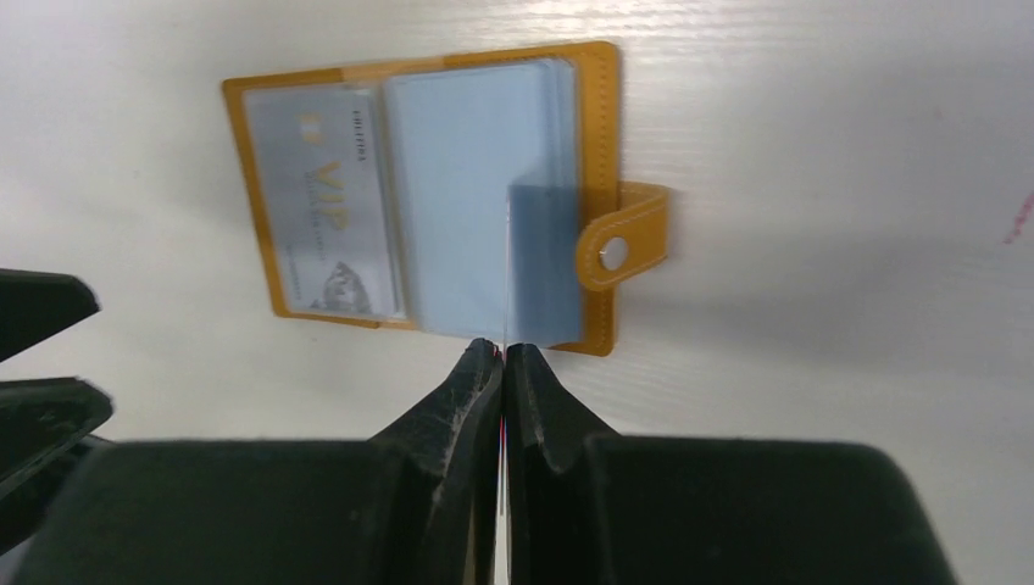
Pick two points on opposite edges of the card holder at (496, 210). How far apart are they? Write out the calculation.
Physical size: about 10.0 cm
Opposite edges: (437, 59), (464, 335)
Size in pixels = sqrt((464 - 437)^2 + (335 - 59)^2) = 277 px
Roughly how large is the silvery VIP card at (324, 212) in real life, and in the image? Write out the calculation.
Physical size: about 9.2 cm
Opposite edges: (307, 86), (338, 315)
Size in pixels = sqrt((338 - 307)^2 + (315 - 86)^2) = 231 px
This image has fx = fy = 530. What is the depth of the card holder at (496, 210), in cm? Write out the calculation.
Distance from the camera = focal length * physical size / size in pixels = 530 * 10.0 / 277 = 19.1 cm
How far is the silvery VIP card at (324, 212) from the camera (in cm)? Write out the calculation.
Distance from the camera = focal length * physical size / size in pixels = 530 * 9.2 / 231 = 21.1 cm
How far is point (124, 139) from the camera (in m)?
0.254
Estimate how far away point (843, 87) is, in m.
0.141
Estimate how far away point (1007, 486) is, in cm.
16.0
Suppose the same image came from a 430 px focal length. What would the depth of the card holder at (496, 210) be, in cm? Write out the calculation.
Distance from the camera = focal length * physical size / size in pixels = 430 * 10.0 / 277 = 15.5 cm
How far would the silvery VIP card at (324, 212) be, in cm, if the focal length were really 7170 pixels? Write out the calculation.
Distance from the camera = focal length * physical size / size in pixels = 7170 * 9.2 / 231 = 285.6 cm
